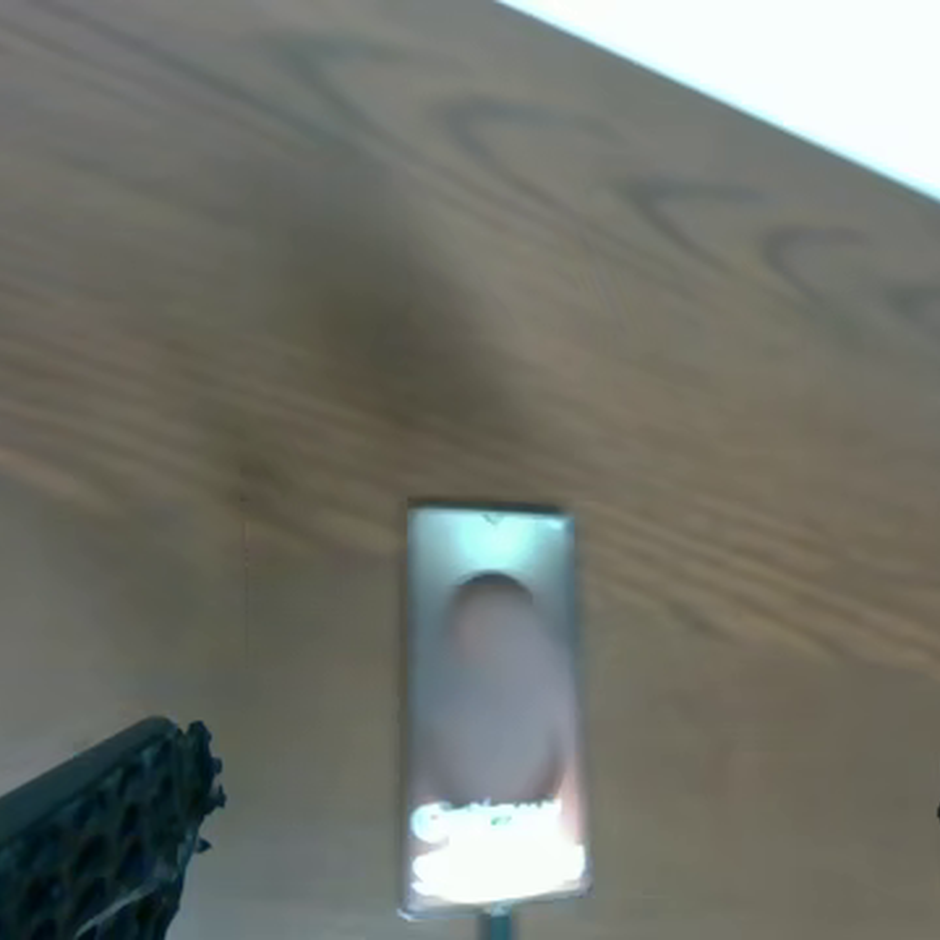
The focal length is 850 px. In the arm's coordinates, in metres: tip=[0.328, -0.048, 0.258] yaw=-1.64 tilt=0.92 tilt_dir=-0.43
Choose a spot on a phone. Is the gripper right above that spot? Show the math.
Phone: pixel (497, 852)
Going straight down, the gripper lands at: (279, 796)
Offset right in the image ~ 0.086 m
Offset up in the image ~ -0.019 m
Image right, in the arm's axes = (cos(yaw), sin(yaw)) = (cos(-1.64), sin(-1.64)) = (-0.069, -0.998)
Image up, in the arm's axes = (-sin(yaw), cos(yaw)) = (0.998, -0.069)
Move = offset right * image right + offset up * image up = 0.086 * (-0.069, -0.998) + (-0.019) * (0.998, -0.069) = (-0.025, -0.085) m
Target = tip + move = (0.328, -0.048) + (-0.025, -0.085) = (0.303, -0.133) m
Distance to move = sqrt((-0.025)**2 + (-0.085)**2) = 0.089 m
Lined up (within 0.02 m)? 0.089 >= 0.02, so no
